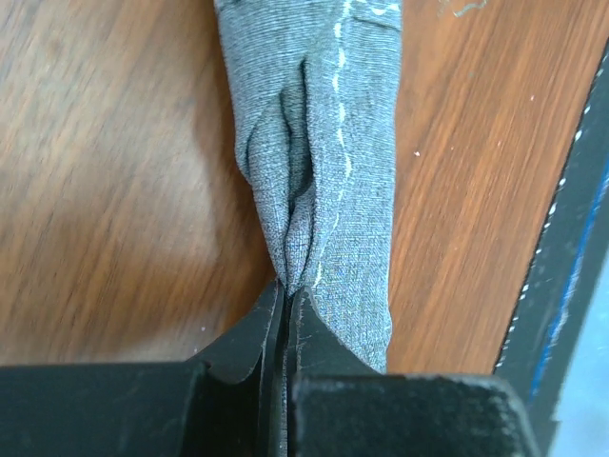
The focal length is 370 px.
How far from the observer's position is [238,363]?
74 mm

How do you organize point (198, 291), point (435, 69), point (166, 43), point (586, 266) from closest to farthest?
point (166, 43) < point (198, 291) < point (435, 69) < point (586, 266)

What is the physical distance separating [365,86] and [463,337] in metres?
0.19

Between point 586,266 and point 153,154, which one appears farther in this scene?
point 586,266

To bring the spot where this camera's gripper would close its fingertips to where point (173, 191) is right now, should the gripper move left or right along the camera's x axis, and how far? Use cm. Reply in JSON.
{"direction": "left", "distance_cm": 4.7}

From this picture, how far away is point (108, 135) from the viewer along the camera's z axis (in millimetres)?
133

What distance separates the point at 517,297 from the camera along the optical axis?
29.3 cm

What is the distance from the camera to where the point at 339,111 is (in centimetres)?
15.5

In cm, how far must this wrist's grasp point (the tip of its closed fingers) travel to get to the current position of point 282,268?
1.4

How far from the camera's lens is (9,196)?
121 mm

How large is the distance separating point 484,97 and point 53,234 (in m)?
0.25

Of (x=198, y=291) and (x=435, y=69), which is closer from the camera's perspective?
(x=198, y=291)

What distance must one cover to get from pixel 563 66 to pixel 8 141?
34.8 cm

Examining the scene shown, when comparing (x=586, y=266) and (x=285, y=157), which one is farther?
(x=586, y=266)

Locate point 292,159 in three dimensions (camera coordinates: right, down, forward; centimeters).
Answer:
(-0.7, -2.8, 14.5)

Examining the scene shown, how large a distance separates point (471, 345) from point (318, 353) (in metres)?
0.23

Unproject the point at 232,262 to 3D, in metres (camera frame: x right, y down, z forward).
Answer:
(-0.035, 0.014, 0.165)

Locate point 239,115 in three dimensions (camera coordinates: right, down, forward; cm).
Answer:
(-2.7, -4.3, 13.9)

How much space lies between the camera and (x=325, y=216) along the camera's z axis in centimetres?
14.5

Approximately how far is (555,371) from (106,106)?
39.8 centimetres

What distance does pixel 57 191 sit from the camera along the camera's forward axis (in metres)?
0.13

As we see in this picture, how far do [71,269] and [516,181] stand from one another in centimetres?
27.8

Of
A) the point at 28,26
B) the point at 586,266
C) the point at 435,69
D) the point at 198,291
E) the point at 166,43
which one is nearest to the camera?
the point at 28,26

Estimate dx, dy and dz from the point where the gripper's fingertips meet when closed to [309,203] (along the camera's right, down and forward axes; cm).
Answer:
(0.8, -3.5, -0.7)

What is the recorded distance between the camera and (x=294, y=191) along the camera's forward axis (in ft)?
0.48

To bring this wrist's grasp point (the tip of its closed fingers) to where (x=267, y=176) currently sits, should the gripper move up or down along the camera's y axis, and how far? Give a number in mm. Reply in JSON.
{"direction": "up", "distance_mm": 45}

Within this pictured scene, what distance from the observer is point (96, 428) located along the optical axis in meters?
0.03
